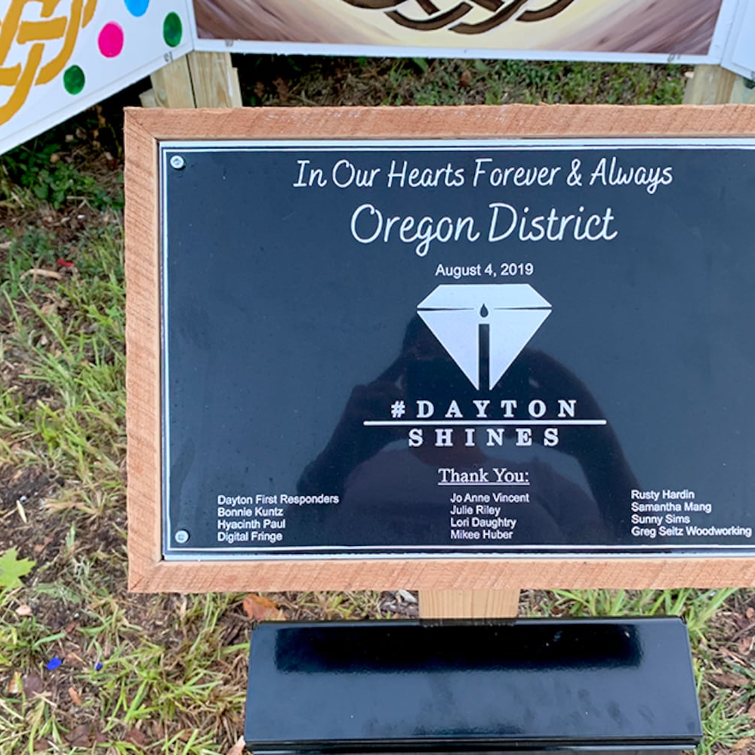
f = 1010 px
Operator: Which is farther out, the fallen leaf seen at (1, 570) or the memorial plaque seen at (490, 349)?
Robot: the fallen leaf
